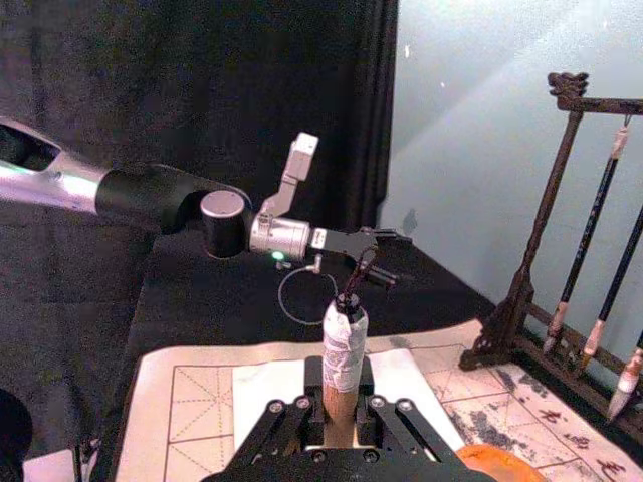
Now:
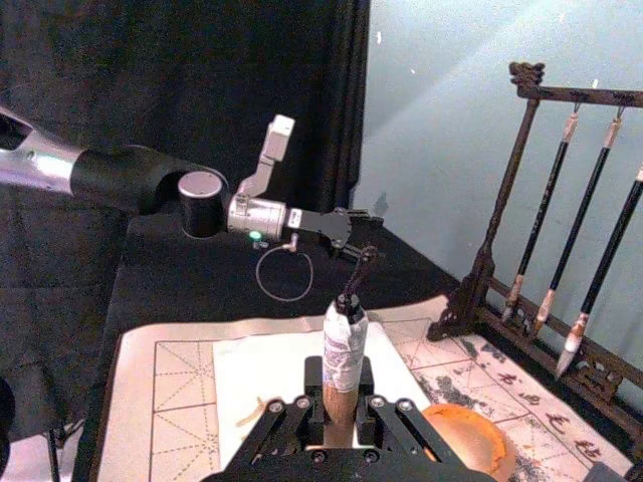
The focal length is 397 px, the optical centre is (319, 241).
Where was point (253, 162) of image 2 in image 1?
[277, 180]
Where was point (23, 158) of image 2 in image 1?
[51, 178]
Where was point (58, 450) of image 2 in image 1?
[84, 465]
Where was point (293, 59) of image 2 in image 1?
[320, 76]
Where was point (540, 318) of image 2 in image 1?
[587, 351]
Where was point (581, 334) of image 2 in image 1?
[637, 373]
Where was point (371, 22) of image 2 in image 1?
[399, 36]
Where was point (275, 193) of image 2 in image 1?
[299, 212]
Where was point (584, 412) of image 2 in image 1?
[641, 459]
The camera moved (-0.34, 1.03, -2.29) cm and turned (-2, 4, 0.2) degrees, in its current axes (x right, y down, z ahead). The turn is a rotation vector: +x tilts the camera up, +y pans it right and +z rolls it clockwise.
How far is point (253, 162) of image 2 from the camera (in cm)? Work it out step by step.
Same point in image 1: (277, 180)
Lens distortion: small
With the camera's turn undone = (277, 180) rotated by (2, -4, -0.2) degrees = (248, 165)
Disparity in x = 248 - 253 = -5 px, too small to triangulate
Depth by eye: about 109.0 cm
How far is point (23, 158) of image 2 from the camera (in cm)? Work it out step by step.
Same point in image 1: (51, 178)
Lens distortion: small
With the camera's turn undone = (51, 178) rotated by (2, -4, -0.2) degrees = (6, 161)
Disparity in x = 6 - 23 = -17 px
Pixels from centre = 6 - 319 = -313 px
Depth = (focal length * move right - pixels from centre * move ahead) / disparity = (397 * (-0.34) - (-313) * (-2.29)) / (-17) = (-134.98 - 716.77) / (-17) = -851.75 / (-17) = 50.1 cm
